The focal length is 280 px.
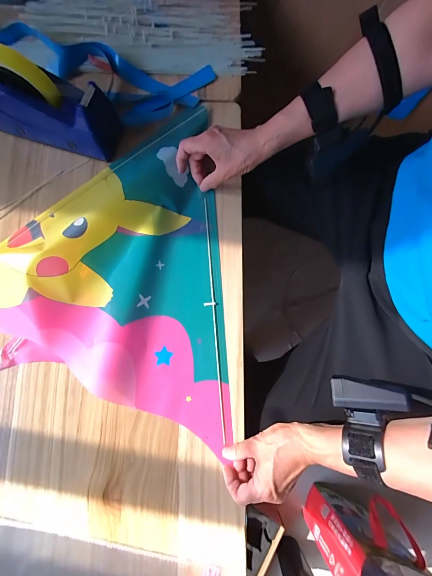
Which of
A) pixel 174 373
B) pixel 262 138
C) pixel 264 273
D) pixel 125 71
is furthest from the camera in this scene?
pixel 264 273

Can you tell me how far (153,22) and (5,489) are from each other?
0.790 metres

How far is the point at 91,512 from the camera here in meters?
0.362

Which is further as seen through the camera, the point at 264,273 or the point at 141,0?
the point at 264,273

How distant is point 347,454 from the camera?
0.278 m

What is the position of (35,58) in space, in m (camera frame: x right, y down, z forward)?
(-0.336, -0.426, 0.502)

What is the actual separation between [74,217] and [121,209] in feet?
0.224

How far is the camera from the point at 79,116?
1.216 feet

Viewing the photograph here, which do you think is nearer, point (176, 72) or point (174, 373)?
point (174, 373)

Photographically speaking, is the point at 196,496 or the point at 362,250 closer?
the point at 196,496

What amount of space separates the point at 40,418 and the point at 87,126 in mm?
412

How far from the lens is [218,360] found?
0.401 m

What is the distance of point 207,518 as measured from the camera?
1.194ft

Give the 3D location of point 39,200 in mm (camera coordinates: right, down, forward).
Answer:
(-286, -141, 438)

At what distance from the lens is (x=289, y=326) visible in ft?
3.020

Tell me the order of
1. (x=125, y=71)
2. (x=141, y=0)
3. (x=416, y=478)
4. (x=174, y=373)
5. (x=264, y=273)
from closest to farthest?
(x=416, y=478), (x=174, y=373), (x=125, y=71), (x=141, y=0), (x=264, y=273)

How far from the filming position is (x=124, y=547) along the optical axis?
35.6 centimetres

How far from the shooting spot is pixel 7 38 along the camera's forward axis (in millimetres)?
500

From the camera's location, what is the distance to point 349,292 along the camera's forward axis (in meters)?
0.423

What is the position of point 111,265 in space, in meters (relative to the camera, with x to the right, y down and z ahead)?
(-0.154, -0.033, 0.402)

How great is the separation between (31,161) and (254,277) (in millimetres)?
662

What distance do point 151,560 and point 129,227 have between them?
444 millimetres

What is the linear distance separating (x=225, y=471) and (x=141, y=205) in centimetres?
38.6
